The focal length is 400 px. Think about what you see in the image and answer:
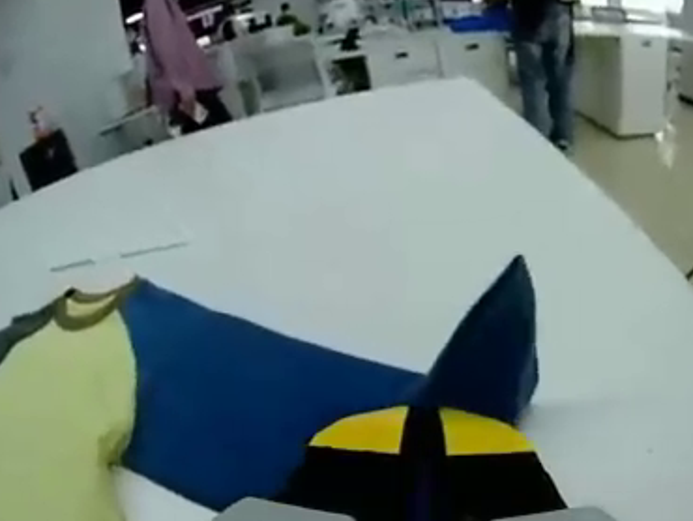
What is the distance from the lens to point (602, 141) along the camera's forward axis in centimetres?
212.6

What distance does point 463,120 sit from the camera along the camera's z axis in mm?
529

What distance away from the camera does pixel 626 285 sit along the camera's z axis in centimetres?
22.8

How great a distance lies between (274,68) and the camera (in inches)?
81.19

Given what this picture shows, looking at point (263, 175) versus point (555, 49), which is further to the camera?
point (555, 49)

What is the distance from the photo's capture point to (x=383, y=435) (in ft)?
0.310

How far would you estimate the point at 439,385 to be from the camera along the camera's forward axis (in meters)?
0.125

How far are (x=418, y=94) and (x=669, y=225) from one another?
58.94 inches

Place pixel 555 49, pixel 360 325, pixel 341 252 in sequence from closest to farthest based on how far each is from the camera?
1. pixel 360 325
2. pixel 341 252
3. pixel 555 49

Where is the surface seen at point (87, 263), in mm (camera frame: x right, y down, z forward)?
(-359, 12, 464)

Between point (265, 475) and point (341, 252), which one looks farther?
point (341, 252)

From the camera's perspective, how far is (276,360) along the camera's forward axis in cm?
25.8

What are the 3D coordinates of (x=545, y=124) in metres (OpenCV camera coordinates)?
(1.127, -0.774, 1.972)

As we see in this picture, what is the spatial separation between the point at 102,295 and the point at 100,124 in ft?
9.454

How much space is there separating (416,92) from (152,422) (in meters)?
0.690

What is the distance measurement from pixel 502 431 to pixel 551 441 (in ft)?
0.356

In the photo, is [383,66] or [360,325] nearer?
[360,325]

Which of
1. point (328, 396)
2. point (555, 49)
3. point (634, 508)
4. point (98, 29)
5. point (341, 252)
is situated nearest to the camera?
point (634, 508)

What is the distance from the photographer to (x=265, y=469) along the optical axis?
0.196 m

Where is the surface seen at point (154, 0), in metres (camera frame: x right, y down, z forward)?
(-0.961, -1.158, 1.414)

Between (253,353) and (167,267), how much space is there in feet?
0.629

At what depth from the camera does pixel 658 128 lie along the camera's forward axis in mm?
2040

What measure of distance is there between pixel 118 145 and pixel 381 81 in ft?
6.699
